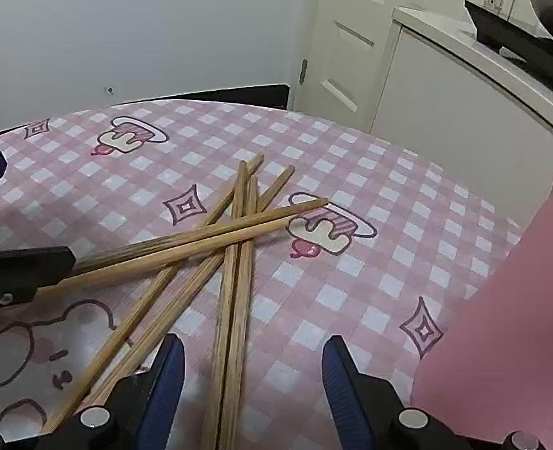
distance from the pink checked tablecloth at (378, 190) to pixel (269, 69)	1531 millimeters
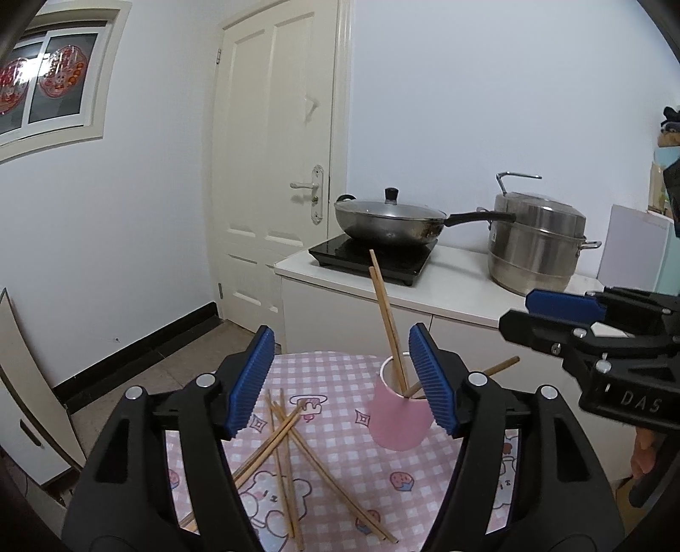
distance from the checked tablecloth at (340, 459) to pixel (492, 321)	374 millimeters
